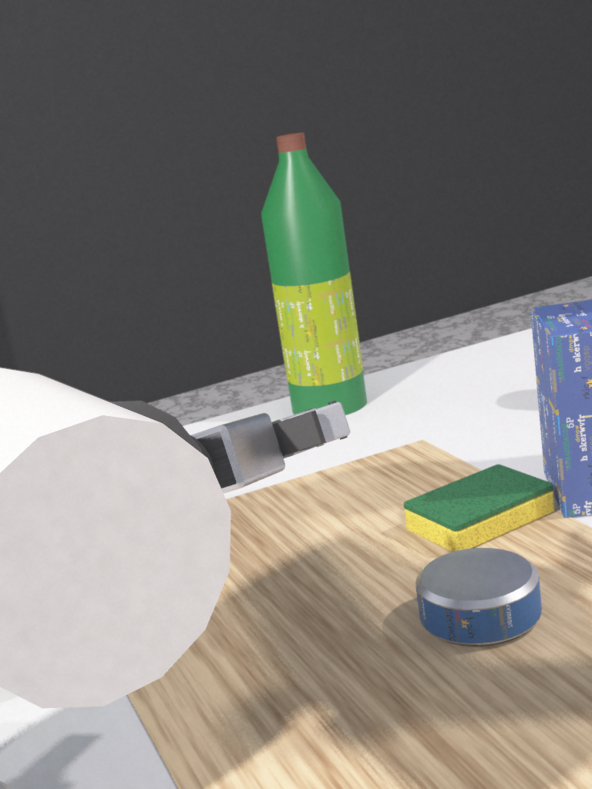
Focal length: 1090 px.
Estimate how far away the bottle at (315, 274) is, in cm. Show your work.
Real size ~ 8.5 cm
Edges: (272, 280), (349, 270)
Size in the image = sqrt((349 - 272)**2 + (280 - 270)**2) = 78 px
Distance = focal length * real size / size in the image = 1090 * 8.5 / 78 = 118.8 cm
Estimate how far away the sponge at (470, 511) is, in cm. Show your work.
Real size ~ 11.7 cm
Edges: (416, 533), (546, 481)
Size in the image = sqrt((546 - 416)**2 + (533 - 481)**2) = 140 px
Distance = focal length * real size / size in the image = 1090 * 11.7 / 140 = 91.1 cm
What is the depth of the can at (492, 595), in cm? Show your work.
Real size ~ 8.3 cm
Edges: (418, 602), (540, 591)
Size in the image = sqrt((540 - 418)**2 + (602 - 591)**2) = 122 px
Distance = focal length * real size / size in the image = 1090 * 8.3 / 122 = 74.2 cm
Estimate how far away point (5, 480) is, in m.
0.364
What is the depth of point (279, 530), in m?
0.954
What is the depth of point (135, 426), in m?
0.388
